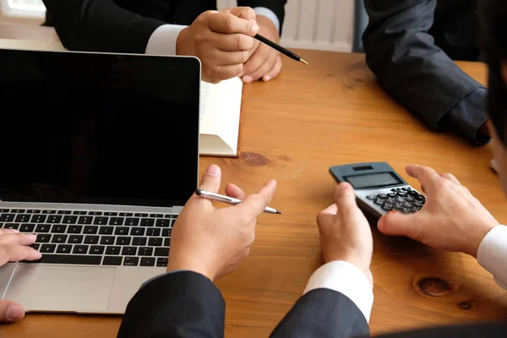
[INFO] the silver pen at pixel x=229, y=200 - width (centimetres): 1
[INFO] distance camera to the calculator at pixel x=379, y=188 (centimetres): 120
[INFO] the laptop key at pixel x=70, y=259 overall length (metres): 0.10
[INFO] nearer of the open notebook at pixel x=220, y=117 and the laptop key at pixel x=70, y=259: laptop key
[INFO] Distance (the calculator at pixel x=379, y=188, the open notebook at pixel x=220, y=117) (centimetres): 31
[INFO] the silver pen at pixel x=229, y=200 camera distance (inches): 43
